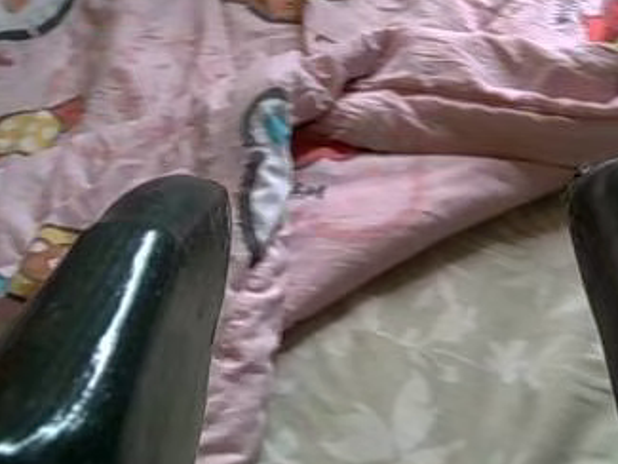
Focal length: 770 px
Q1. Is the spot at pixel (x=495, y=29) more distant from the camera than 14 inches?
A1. yep

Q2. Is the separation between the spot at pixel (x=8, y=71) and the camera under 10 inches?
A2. nope

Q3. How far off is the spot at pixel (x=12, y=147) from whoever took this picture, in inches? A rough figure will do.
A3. around 25 inches

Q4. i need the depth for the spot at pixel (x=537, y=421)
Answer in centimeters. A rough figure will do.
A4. around 42 centimeters

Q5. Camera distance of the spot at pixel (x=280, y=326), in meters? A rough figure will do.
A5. around 0.46 meters

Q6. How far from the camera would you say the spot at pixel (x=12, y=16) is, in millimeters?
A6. around 777 millimeters

